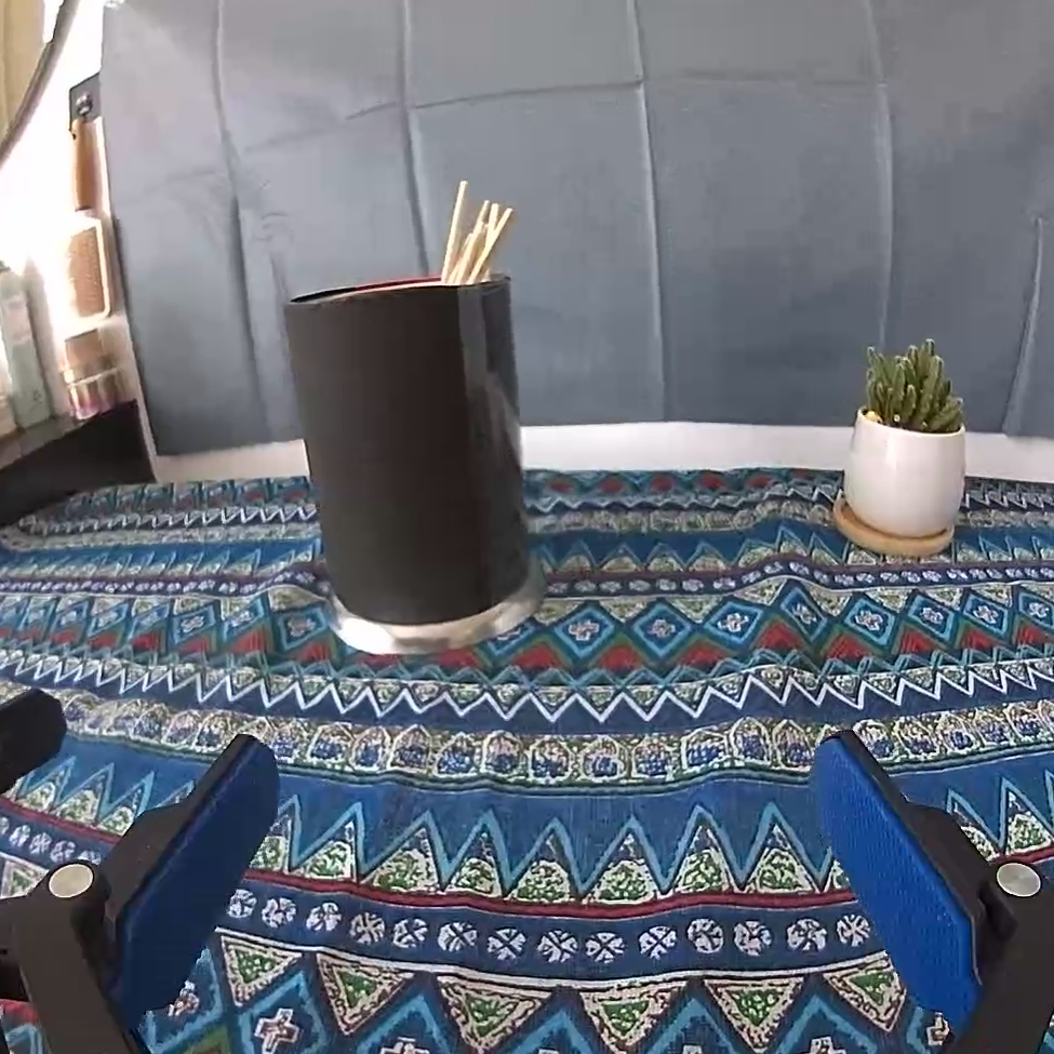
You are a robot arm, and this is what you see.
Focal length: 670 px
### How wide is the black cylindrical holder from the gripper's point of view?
97 mm

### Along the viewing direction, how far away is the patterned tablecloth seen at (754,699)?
253 mm

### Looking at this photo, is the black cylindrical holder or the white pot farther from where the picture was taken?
the white pot

